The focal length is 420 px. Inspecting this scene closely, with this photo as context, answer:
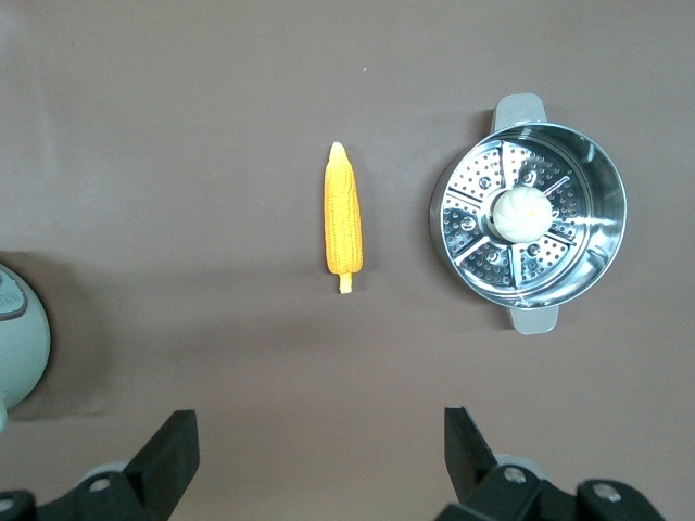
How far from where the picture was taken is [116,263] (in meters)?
0.613

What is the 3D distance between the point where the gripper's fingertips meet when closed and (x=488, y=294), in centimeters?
45.4

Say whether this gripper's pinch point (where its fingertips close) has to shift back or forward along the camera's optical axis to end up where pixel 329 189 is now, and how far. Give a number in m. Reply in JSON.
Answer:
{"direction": "forward", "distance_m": 0.408}

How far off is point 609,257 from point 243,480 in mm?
624

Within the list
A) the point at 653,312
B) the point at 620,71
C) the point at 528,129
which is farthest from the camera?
the point at 653,312

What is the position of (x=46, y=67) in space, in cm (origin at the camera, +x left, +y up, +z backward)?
(42.4, 27.2, -58.1)

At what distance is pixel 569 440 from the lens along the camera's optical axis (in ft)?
2.119

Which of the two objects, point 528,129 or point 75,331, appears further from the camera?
point 75,331

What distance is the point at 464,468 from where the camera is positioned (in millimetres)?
122

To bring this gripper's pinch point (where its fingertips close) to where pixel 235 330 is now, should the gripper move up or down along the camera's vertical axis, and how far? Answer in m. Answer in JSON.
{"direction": "down", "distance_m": 0.042}

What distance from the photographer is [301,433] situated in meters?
0.645

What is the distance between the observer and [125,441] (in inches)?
25.42

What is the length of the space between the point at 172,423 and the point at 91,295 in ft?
1.896

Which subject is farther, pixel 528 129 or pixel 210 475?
pixel 210 475

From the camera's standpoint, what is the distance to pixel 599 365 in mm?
632

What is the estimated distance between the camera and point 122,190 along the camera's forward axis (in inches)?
23.65

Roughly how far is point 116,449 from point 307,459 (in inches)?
11.72

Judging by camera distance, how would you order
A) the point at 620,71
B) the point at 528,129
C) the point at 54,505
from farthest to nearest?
the point at 620,71 → the point at 528,129 → the point at 54,505

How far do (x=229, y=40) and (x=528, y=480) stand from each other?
0.633m

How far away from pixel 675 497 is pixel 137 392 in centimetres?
85.3

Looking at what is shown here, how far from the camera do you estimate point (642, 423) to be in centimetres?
64.2

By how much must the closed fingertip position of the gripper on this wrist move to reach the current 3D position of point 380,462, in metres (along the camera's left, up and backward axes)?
(-0.058, -0.253, -0.487)

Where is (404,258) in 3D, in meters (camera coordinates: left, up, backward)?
(-0.079, 0.005, -0.614)

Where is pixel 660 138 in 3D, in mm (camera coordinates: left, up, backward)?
(-442, 176, -592)

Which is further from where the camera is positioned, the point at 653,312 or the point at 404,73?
the point at 653,312

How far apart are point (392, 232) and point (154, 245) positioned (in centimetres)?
34.7

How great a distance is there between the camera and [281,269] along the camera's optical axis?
2.018 feet
